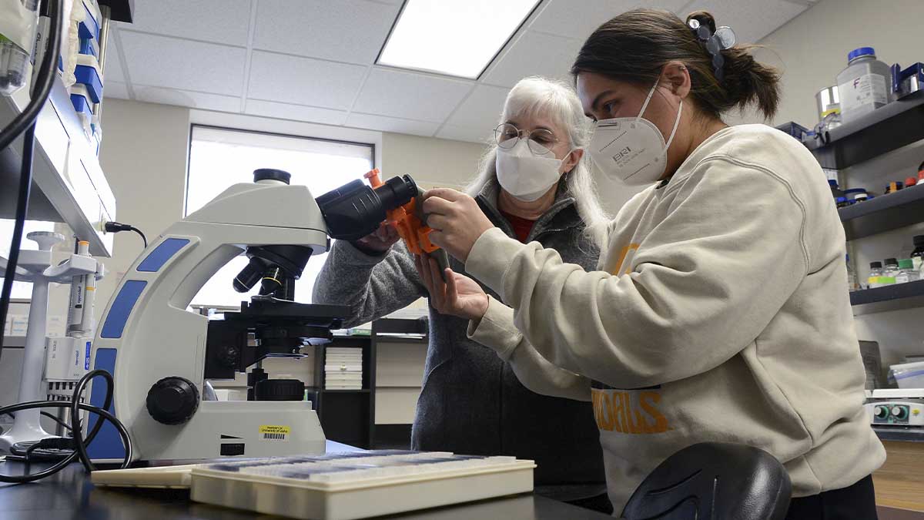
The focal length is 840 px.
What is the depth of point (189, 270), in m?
1.088
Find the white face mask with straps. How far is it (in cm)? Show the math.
Location: (632, 146)
Endpoints: (597, 164), (679, 123)
Apparent size = √((679 − 597)² + (164 − 123)²) = 92 px
Real size ≈ 14.2 cm
Depth = focal length × real size ÷ apparent size = 840 × 14.2 ÷ 92 = 129.7 cm
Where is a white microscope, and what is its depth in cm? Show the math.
Location: (236, 341)
Endpoints: (119, 458), (355, 180)
Apparent size = √((355 − 119)² + (458 − 180)²) = 365 px
Real size ≈ 46.7 cm
Depth = focal length × real size ÷ apparent size = 840 × 46.7 ÷ 365 = 107.5 cm
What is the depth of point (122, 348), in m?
1.058
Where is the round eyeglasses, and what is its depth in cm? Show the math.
Location: (531, 137)
Endpoints: (494, 133), (557, 142)
Apparent size = √((557 − 494)² + (142 − 133)²) = 64 px
Real size ≈ 12.2 cm
Depth = focal length × real size ÷ apparent size = 840 × 12.2 ÷ 64 = 160.1 cm
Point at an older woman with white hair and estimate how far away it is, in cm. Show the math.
Location: (472, 370)
Endpoints: (483, 451), (520, 82)
Apparent size = √((520 − 483)² + (451 − 82)²) = 371 px
Real size ≈ 68.1 cm
Depth = focal length × real size ÷ apparent size = 840 × 68.1 ÷ 371 = 154.2 cm
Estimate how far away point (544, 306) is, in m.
1.021
